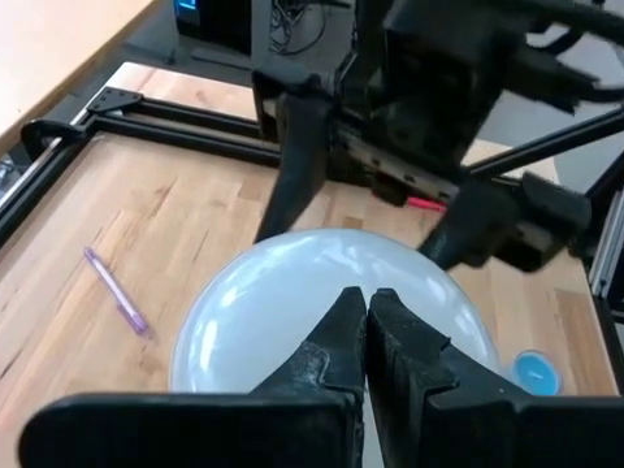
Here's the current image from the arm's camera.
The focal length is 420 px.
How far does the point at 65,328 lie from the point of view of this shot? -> 435 mm
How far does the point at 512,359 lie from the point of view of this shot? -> 462 mm
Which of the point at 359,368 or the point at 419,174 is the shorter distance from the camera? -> the point at 359,368
